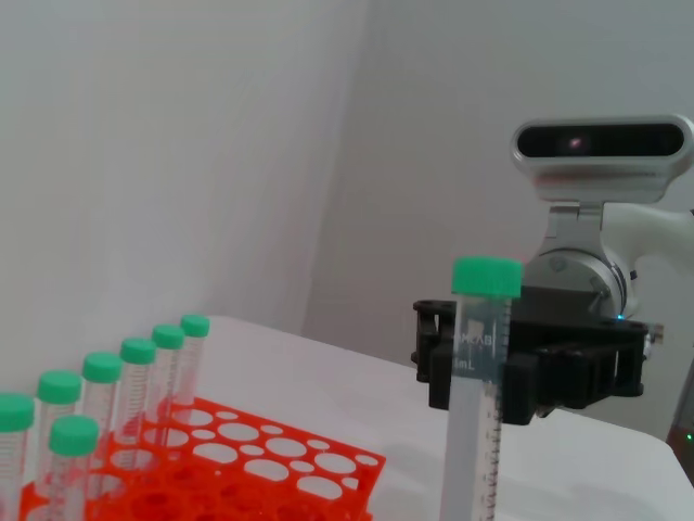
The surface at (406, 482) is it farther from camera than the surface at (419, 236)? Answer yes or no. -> No
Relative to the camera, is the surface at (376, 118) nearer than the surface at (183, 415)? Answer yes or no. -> No
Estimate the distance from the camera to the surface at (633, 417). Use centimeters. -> 100.5
